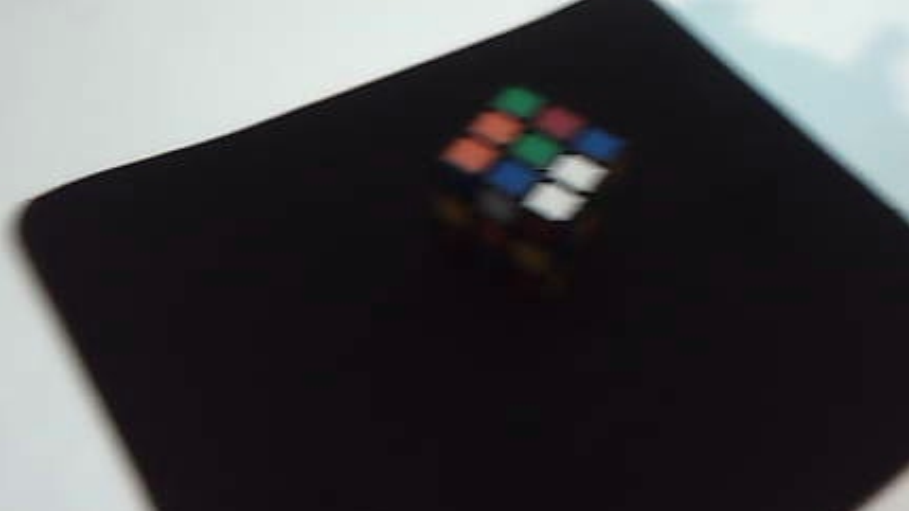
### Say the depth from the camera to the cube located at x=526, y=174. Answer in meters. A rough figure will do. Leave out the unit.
0.38

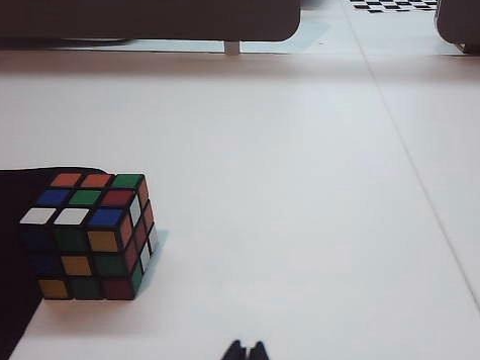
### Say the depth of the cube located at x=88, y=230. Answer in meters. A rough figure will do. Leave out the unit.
0.26

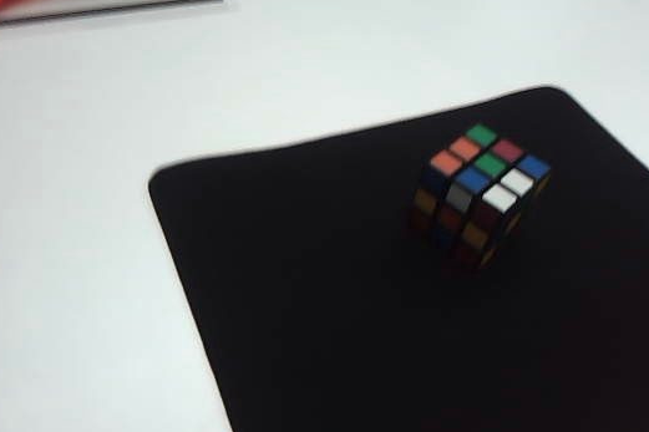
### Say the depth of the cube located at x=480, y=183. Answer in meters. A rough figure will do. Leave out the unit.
0.33

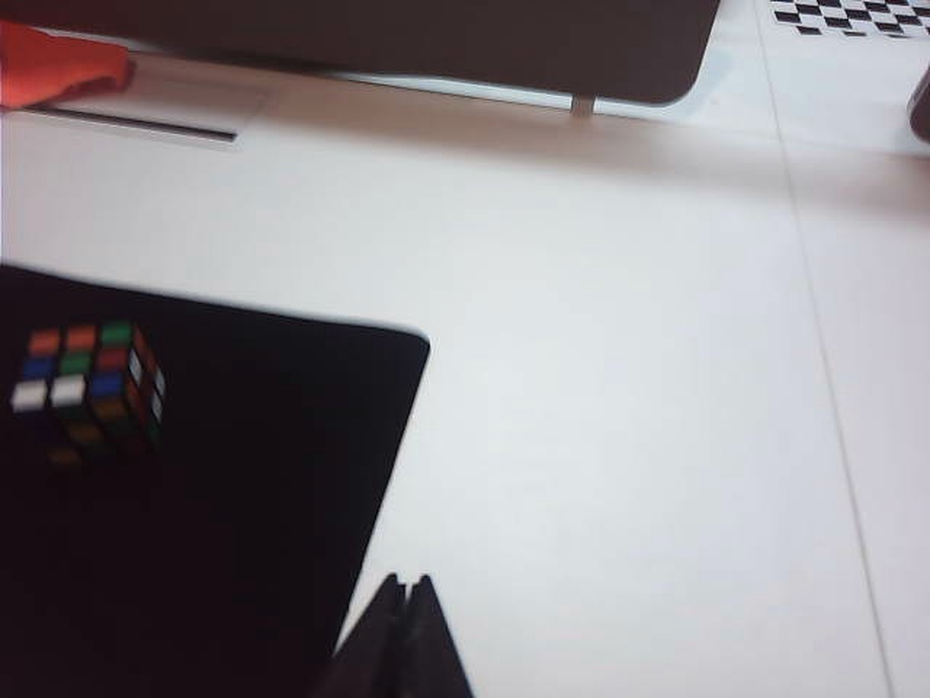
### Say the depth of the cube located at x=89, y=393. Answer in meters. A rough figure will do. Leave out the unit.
0.35

